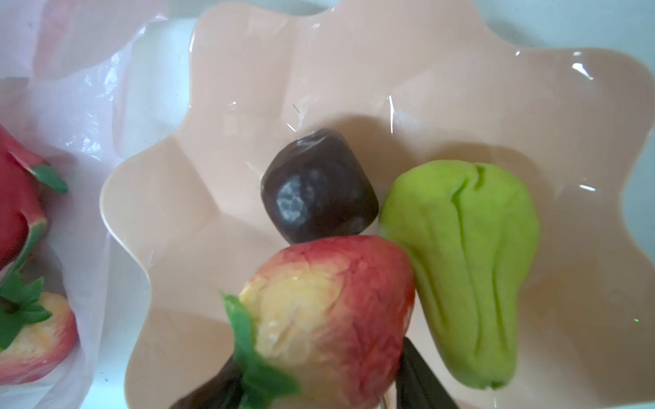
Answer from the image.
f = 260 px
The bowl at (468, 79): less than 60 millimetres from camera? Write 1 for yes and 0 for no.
0

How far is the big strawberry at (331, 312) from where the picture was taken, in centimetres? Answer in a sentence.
The distance from the camera to the big strawberry at (331, 312) is 7.9 centimetres.

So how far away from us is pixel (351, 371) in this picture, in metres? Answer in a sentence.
Along the camera's viewing axis, pixel (351, 371) is 0.078 metres out.

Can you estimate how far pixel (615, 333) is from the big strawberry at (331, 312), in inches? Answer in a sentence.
The distance from the big strawberry at (331, 312) to pixel (615, 333) is 4.8 inches.

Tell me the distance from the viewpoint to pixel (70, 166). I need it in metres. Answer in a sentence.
The range from the camera to pixel (70, 166) is 0.205 metres.

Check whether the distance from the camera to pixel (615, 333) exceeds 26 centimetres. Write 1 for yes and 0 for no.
0

